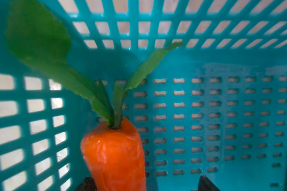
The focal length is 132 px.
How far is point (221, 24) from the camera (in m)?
0.070
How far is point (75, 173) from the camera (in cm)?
9.8
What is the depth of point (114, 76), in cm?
10.0
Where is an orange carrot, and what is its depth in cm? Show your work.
Position in the image: (117, 171)
Opposite edges: (96, 185), (145, 173)
Apparent size = √((145 - 96)² + (185 - 173)²) = 50 px
True size ≈ 2.9 cm
Depth = focal length × true size / apparent size = 132 × 2.9 / 50 = 7.7 cm
